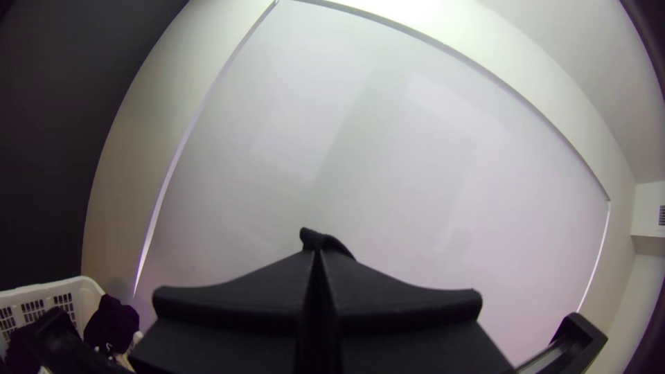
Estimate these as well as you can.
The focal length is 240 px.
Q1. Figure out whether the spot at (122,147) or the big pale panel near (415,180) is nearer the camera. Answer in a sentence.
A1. Weighing the big pale panel near (415,180) against the spot at (122,147) for camera distance, the nearer is the big pale panel near (415,180).

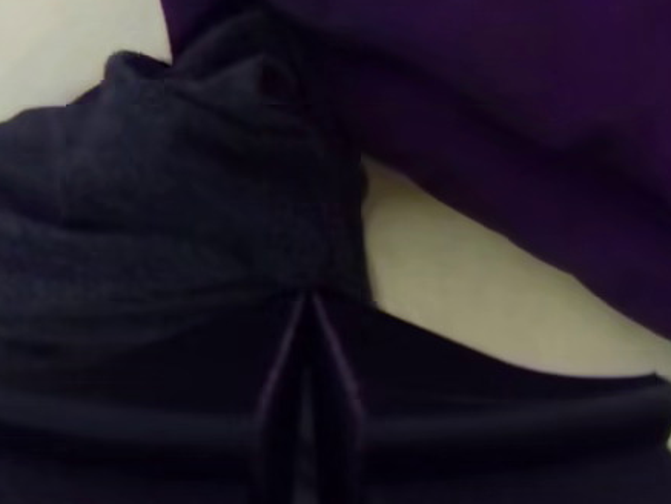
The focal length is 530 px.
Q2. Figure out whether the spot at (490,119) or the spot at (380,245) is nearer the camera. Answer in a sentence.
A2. Weighing the spot at (380,245) against the spot at (490,119) for camera distance, the nearer is the spot at (490,119).

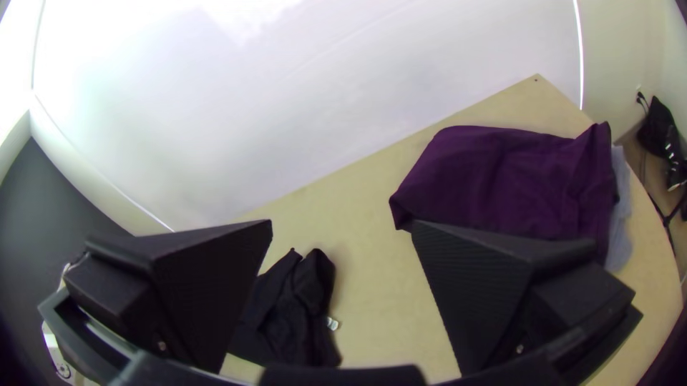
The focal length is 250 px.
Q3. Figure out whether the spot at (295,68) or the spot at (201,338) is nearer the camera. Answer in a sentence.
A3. Weighing the spot at (201,338) against the spot at (295,68) for camera distance, the nearer is the spot at (201,338).

